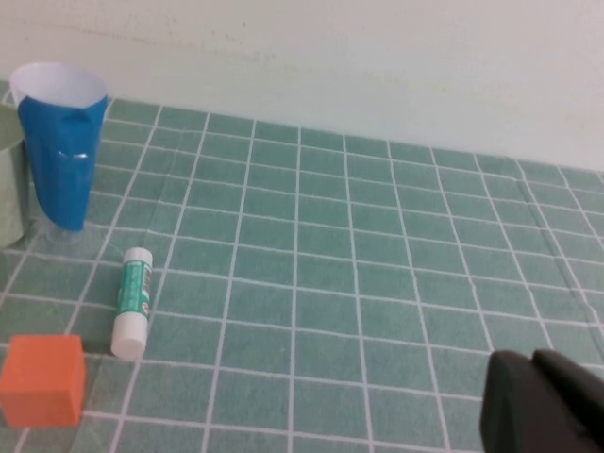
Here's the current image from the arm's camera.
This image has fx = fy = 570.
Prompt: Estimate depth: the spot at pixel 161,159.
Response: 0.536 meters

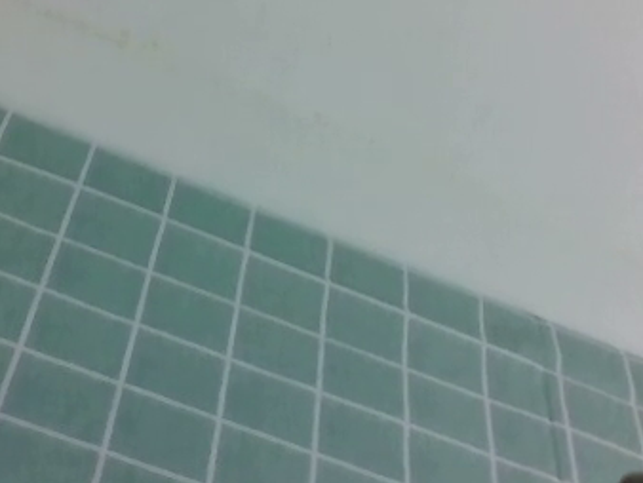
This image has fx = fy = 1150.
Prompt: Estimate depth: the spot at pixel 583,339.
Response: 0.721 meters

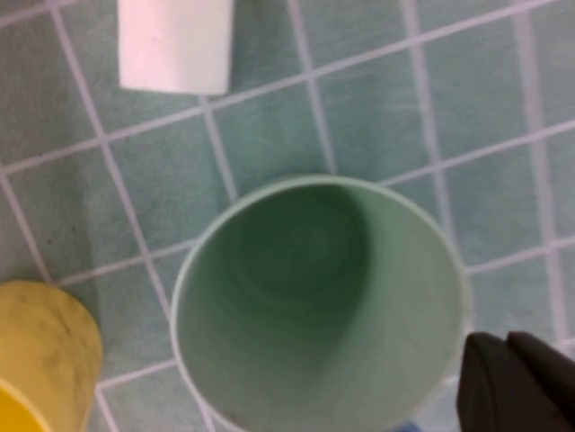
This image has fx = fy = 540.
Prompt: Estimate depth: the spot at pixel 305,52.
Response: 0.195 meters

